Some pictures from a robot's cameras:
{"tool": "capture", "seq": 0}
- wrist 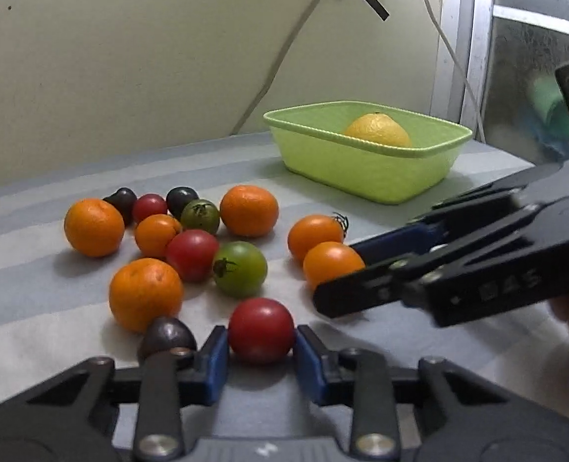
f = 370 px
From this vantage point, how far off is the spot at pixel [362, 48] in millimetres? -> 554mm
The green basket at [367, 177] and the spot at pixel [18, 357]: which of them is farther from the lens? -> the green basket at [367, 177]
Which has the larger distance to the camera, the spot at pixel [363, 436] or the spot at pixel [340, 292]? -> the spot at pixel [340, 292]
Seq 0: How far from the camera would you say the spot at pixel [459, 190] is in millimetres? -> 347mm
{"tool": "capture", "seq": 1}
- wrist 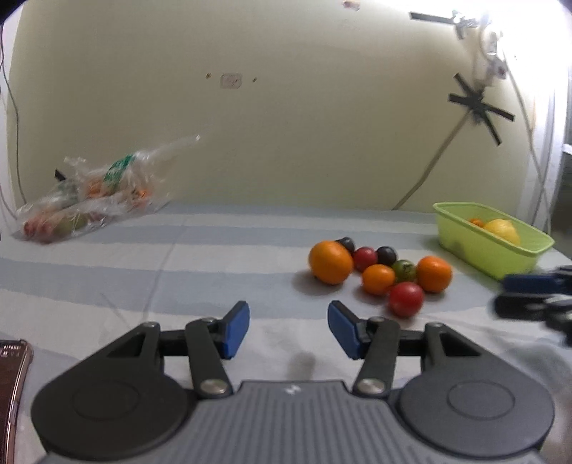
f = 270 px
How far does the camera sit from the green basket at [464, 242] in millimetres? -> 293mm
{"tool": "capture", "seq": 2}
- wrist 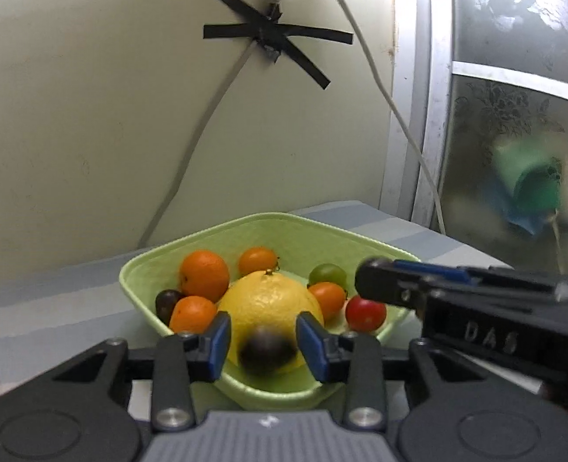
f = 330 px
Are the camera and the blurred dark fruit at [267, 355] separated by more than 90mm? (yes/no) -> yes
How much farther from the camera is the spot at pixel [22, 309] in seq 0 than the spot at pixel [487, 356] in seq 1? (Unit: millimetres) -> 118mm
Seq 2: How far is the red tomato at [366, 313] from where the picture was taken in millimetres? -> 203mm
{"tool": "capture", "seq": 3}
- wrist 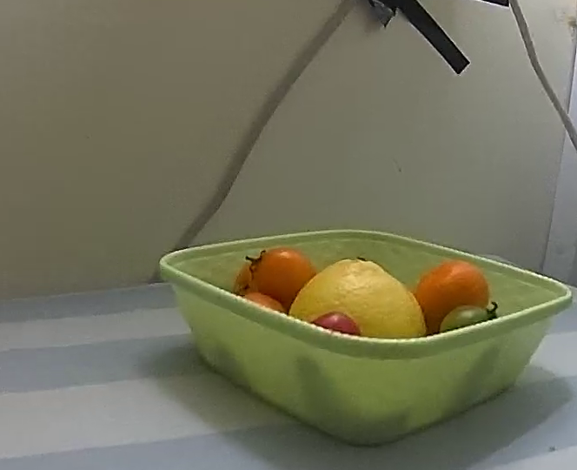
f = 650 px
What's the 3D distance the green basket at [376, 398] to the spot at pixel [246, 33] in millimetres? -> 342mm
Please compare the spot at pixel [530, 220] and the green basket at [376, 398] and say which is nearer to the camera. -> the green basket at [376, 398]
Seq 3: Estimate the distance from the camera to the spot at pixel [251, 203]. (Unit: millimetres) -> 528mm
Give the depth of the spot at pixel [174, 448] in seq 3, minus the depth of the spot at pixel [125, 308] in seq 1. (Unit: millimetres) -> 59mm
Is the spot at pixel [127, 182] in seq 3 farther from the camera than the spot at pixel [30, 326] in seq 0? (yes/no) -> yes
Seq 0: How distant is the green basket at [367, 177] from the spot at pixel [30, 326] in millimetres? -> 270mm
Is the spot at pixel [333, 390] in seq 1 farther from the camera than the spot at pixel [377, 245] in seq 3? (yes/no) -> no
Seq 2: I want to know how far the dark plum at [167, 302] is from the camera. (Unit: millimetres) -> 211mm
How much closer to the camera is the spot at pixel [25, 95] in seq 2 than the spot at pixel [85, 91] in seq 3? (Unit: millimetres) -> 218mm
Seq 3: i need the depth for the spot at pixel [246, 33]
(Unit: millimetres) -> 494mm
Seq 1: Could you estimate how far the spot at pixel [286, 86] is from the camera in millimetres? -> 382mm
